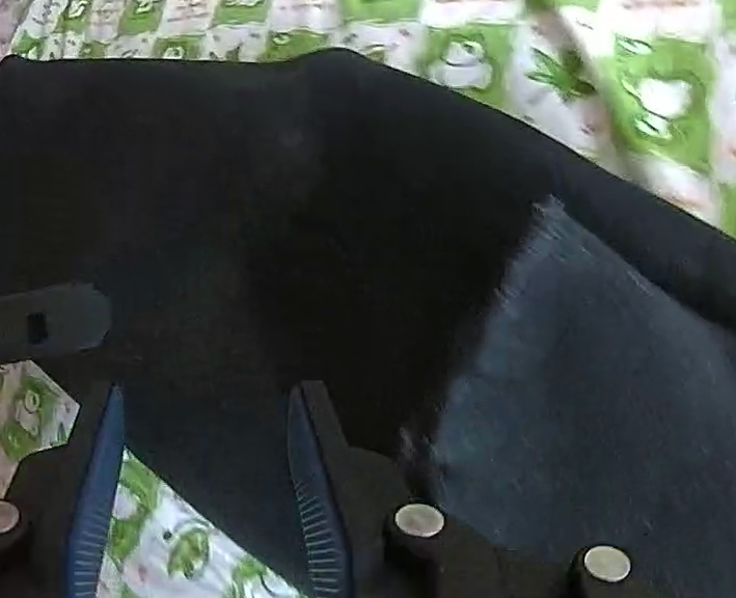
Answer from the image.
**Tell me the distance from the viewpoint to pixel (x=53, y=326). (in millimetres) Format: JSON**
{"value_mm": 166}

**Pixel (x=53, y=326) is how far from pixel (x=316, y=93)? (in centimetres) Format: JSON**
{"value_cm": 11.7}

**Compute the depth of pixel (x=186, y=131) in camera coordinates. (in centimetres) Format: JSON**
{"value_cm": 24.0}

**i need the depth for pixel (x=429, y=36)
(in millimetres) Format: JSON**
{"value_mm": 228}

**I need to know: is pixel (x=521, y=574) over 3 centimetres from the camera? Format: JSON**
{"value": true}

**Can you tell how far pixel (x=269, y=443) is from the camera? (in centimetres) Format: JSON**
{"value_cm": 20.1}

